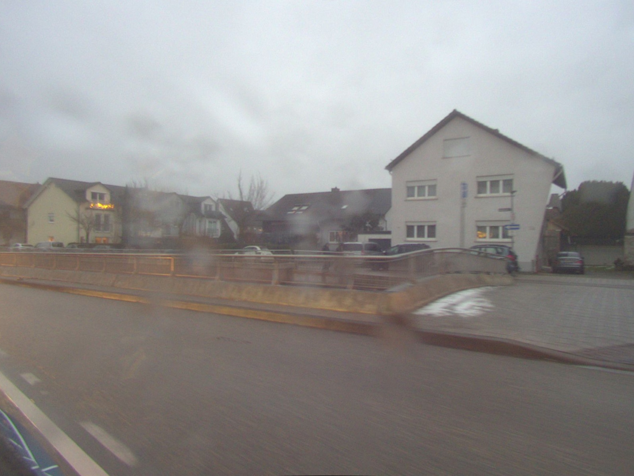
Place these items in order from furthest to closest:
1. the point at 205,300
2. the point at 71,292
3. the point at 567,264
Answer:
1. the point at 567,264
2. the point at 71,292
3. the point at 205,300

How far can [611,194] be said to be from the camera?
144 ft

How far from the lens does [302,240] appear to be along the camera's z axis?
44.3 m

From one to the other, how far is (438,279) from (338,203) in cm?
3776

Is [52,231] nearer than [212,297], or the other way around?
[212,297]

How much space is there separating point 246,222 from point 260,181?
2.85 m

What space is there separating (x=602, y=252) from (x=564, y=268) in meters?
21.4

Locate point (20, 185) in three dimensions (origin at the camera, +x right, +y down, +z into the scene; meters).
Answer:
(-45.78, -7.83, 62.79)

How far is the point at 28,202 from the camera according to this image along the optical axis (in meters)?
61.1

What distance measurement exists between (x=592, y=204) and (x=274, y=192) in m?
40.1

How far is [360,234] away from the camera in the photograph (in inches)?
1366

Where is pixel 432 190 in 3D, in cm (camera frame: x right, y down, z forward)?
(789, -319, 2677)

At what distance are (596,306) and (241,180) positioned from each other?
21.8 metres

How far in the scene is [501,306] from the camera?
23.8ft

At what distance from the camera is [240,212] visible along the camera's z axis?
2426cm

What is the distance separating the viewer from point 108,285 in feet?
42.3

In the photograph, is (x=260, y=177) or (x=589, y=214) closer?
(x=260, y=177)

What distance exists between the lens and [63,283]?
1432cm

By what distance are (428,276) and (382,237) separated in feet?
82.4

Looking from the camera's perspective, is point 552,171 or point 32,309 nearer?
point 32,309

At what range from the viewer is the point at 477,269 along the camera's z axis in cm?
1145

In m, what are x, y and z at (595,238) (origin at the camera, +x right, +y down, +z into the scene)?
(28.90, 0.09, 39.91)

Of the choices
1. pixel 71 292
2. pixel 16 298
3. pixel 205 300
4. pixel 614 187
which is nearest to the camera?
pixel 205 300
